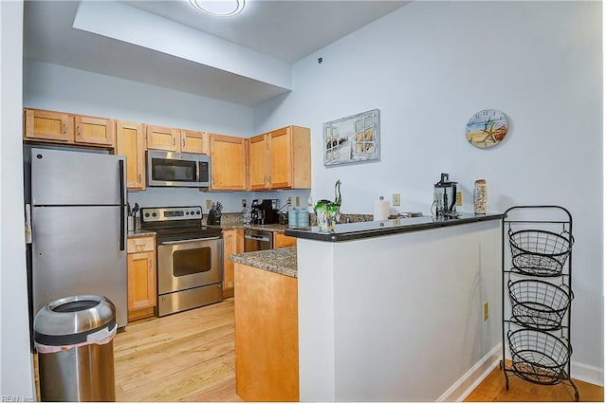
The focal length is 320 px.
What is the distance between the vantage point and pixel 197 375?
7.22 ft

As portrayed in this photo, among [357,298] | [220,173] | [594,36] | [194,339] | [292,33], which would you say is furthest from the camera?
[220,173]

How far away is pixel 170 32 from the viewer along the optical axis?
3047 millimetres

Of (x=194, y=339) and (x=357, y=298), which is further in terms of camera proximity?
(x=194, y=339)

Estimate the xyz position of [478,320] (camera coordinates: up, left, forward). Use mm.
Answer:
(-767, -1137, 2049)

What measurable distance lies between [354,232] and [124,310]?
276 cm

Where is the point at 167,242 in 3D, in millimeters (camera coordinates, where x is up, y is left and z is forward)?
(-429, 1448, 3355)

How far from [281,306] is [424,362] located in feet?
2.57

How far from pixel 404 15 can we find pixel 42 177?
3463 millimetres

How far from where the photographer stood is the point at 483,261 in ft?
6.95

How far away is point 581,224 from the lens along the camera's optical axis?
202 centimetres

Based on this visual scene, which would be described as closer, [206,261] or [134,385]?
[134,385]

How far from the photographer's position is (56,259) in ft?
8.75

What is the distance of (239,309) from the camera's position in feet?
5.91

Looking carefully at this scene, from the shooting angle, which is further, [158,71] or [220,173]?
[220,173]

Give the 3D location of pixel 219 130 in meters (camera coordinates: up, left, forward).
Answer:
(1.02, 1.19, 4.48)

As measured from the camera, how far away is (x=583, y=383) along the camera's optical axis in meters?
2.00

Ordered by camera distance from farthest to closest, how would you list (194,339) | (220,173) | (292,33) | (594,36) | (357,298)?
(220,173), (292,33), (194,339), (594,36), (357,298)

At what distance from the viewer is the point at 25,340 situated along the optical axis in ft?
4.47

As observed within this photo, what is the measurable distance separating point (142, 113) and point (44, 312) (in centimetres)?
296

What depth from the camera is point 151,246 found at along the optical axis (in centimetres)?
329

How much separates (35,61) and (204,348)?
11.0 ft

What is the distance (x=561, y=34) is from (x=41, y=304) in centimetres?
435
